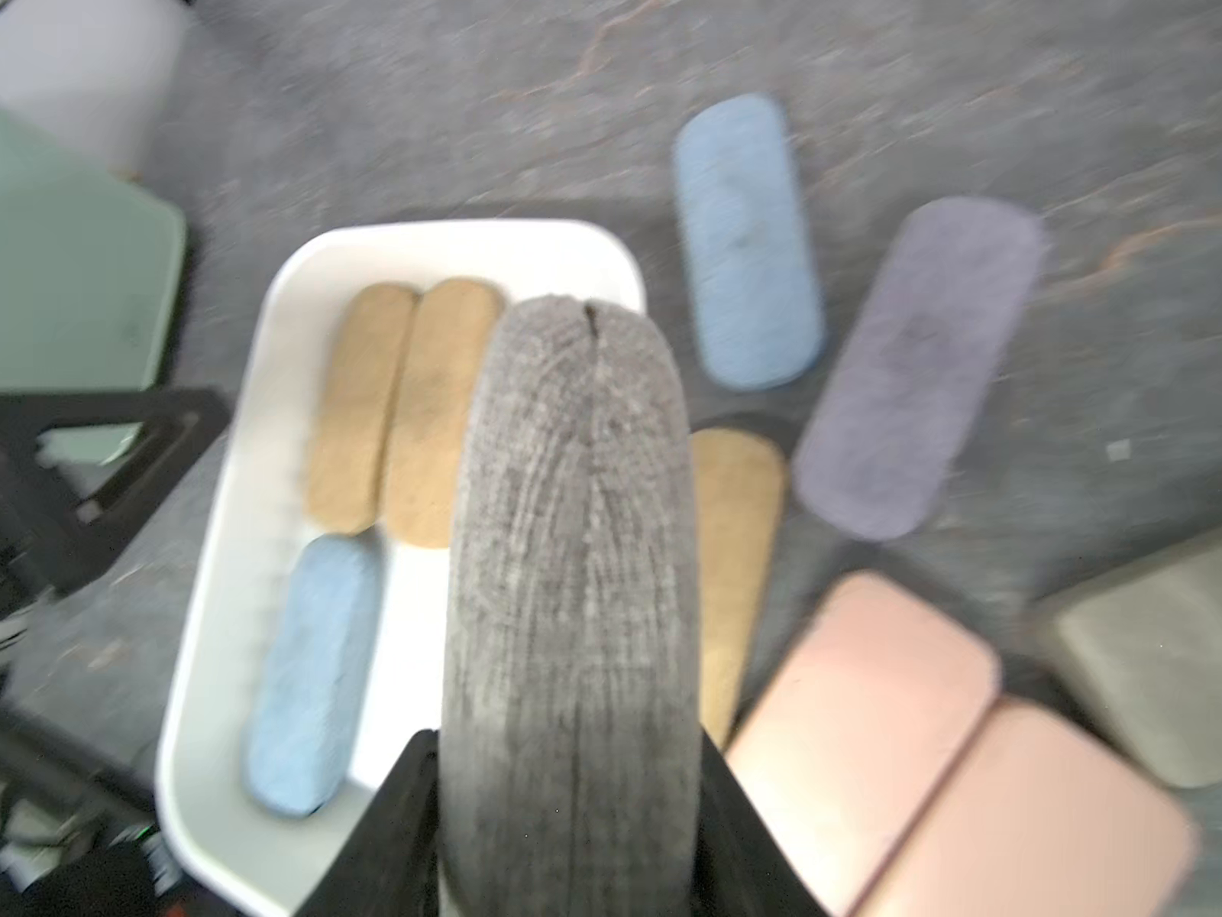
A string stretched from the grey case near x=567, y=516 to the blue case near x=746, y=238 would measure 25.6 centimeters.
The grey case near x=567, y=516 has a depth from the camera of 6.9 centimeters.
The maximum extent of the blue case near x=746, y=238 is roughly 15.9 centimeters.
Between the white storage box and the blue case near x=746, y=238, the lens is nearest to the blue case.
